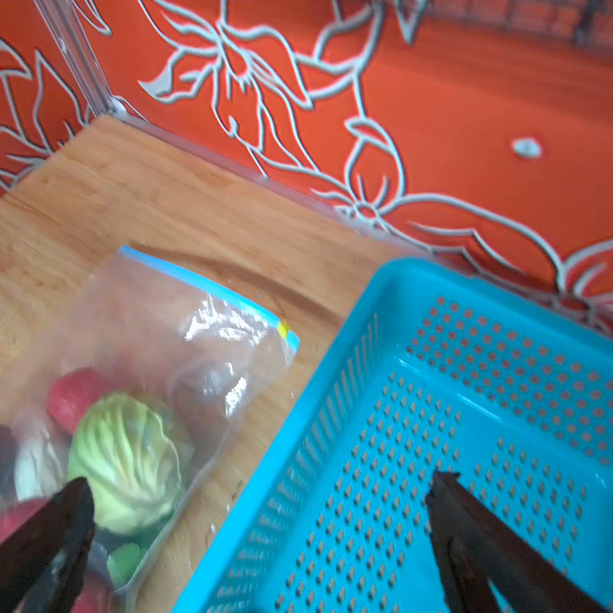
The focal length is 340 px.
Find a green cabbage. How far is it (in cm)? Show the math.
Location: (132, 450)
Endpoints: (96, 402), (165, 515)
Size in pixels = sqrt((165 - 96)**2 + (515 - 402)**2) = 132 px
Real size ~ 9.4 cm
Distance from the camera = focal length * real size / size in pixels = 340 * 9.4 / 132 = 24.2 cm
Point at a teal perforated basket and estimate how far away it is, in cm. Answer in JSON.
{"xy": [608, 458], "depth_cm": 26.8}
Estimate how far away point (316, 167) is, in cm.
43.9
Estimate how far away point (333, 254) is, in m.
0.413
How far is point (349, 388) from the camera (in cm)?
28.5
